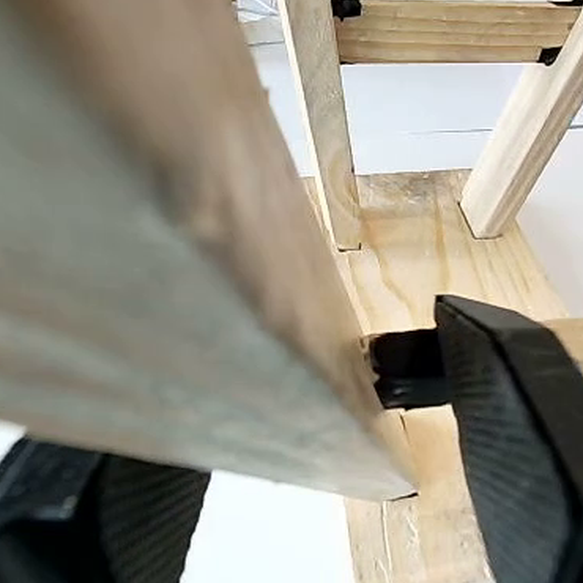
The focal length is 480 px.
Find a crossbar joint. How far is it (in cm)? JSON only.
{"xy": [402, 369], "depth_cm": 10.3}
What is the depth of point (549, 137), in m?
0.248
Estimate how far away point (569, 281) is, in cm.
30.0
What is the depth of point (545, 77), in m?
0.235
